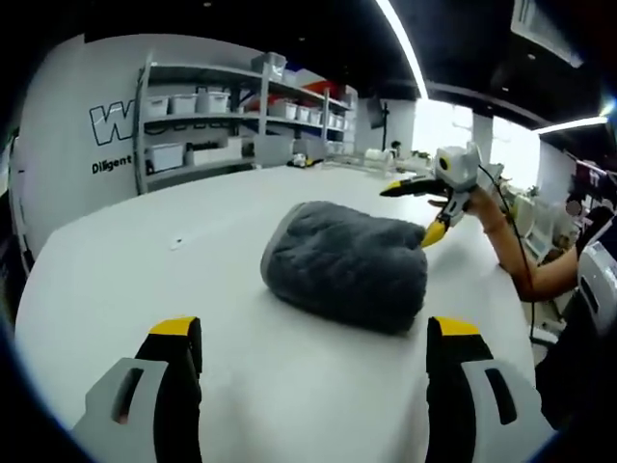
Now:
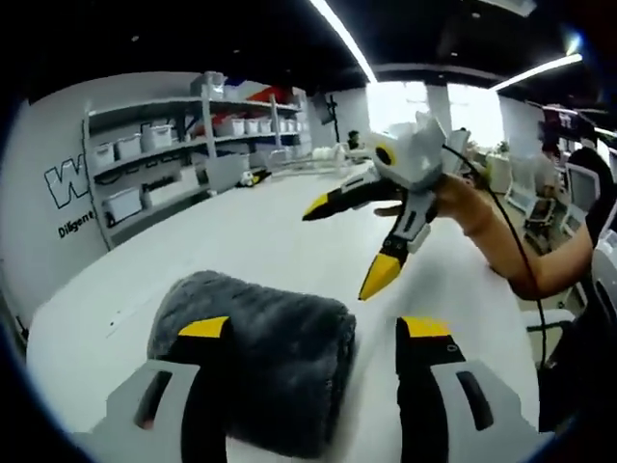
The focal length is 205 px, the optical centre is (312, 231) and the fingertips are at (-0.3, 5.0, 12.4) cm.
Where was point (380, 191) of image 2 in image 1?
[434, 188]
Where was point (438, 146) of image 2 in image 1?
[475, 165]
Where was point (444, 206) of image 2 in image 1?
[473, 207]
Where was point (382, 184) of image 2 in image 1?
[436, 183]
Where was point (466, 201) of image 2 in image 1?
[488, 206]
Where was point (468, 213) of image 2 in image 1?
[488, 215]
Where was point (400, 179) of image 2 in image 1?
[449, 181]
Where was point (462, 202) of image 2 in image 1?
[485, 206]
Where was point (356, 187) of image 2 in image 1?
[420, 180]
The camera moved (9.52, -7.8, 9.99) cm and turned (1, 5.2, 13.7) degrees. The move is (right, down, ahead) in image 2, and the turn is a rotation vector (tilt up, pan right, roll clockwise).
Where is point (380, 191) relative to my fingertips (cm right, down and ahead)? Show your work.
Same point in image 1: (434, 188)
Lens distortion: too large to triangulate
Depth by eye: about 26.0 cm
Right of the camera: about 9.0 cm
Down from the camera: about -5.3 cm
Offset = (right, down, depth) - fingertips = (9.0, -5.3, 26.0) - (-0.3, 5.0, 12.4) = (9.3, -10.3, 13.6) cm
Between the fingers? no
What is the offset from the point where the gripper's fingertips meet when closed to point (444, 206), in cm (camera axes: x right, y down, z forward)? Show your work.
Same point in image 1: (473, 207)
Lens distortion: too large to triangulate
Depth by eye: about 23.4 cm
Right of the camera: about 17.8 cm
Down from the camera: about -3.3 cm
Offset = (right, down, depth) - fingertips = (17.8, -3.3, 23.4) - (-0.3, 5.0, 12.4) = (18.1, -8.3, 11.0) cm
Between the fingers? no
